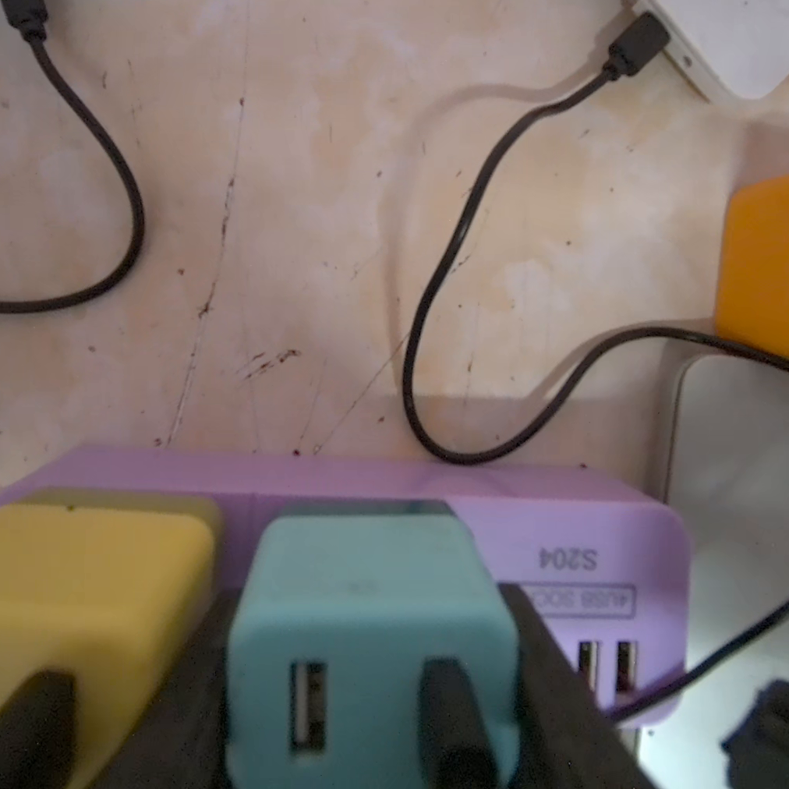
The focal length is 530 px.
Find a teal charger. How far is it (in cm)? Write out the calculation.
Position in the image: (372, 594)
Opposite edges: (227, 652), (518, 652)
Size in pixels = 518 - 227 = 291 px
Actual size ≈ 4.1 cm
Distance from the camera = focal length · actual size / size in pixels = 530 · 4.1 / 291 = 7.5 cm
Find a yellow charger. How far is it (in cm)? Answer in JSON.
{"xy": [71, 585], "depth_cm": 8.0}
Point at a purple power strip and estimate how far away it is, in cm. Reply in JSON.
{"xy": [574, 536], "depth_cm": 12.0}
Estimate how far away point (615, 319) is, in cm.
15.5
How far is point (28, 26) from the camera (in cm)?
12.9
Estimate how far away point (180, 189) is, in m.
0.142
